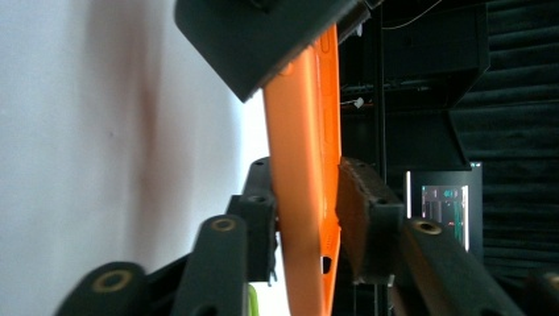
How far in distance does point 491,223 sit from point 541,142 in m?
0.73

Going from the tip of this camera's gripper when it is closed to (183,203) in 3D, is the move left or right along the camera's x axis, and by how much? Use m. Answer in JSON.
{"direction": "left", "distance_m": 0.057}

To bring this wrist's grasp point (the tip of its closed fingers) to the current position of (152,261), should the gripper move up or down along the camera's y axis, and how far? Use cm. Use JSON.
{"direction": "down", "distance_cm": 3.7}

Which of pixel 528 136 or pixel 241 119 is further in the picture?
pixel 528 136

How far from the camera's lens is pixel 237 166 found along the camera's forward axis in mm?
205

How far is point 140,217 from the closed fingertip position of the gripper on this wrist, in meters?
0.07

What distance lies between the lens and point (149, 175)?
125mm

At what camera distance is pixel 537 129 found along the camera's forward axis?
2.21 metres

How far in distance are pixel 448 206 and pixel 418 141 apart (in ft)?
0.99

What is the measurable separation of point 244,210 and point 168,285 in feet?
0.08

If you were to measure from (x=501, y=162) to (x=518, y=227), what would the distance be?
0.54 metres

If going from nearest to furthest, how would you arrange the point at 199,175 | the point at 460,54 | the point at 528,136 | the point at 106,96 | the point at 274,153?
1. the point at 274,153
2. the point at 106,96
3. the point at 199,175
4. the point at 460,54
5. the point at 528,136

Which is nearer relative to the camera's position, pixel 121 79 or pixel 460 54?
pixel 121 79

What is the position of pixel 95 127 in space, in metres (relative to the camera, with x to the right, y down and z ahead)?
(-0.066, -0.011, 0.102)

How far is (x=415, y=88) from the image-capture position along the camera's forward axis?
1293 mm

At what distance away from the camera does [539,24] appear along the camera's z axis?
2.17 meters

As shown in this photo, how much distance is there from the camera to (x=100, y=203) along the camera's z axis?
0.338 feet

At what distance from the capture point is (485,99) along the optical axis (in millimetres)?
2295

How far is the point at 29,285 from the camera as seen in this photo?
8.2 centimetres

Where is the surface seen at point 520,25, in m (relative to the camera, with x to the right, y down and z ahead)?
(1.873, -1.035, 2.205)

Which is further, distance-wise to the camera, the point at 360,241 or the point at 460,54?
the point at 460,54

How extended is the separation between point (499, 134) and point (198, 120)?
9.159 feet

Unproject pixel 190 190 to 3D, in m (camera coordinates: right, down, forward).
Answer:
(-0.047, 0.017, 0.152)

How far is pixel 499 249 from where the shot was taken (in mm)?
2306

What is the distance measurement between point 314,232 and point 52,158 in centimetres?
8.4

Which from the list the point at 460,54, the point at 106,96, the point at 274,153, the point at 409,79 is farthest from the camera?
the point at 409,79

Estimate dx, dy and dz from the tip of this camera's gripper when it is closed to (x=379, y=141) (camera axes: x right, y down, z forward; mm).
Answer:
(339, -68, 877)
